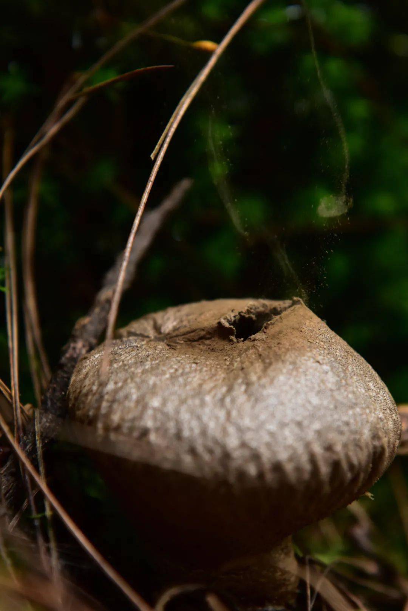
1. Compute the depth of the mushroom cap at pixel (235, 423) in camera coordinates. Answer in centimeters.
6.9
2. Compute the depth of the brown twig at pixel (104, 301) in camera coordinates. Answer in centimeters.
9.9
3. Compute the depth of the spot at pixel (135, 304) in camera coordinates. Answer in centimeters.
13.0
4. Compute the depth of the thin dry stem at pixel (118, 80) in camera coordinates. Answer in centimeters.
9.0
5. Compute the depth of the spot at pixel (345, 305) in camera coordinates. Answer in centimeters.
14.6
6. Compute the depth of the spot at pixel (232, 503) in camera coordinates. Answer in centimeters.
6.9
